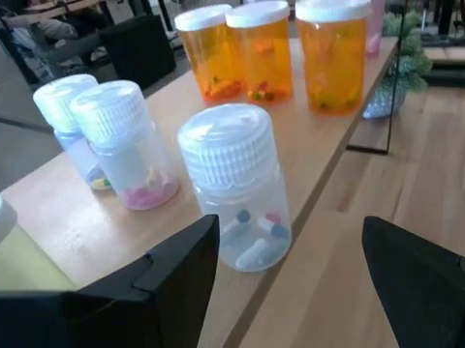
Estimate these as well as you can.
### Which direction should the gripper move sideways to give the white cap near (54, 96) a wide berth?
right

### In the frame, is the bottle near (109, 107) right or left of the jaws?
left

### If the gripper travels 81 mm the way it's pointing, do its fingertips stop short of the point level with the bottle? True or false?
False.

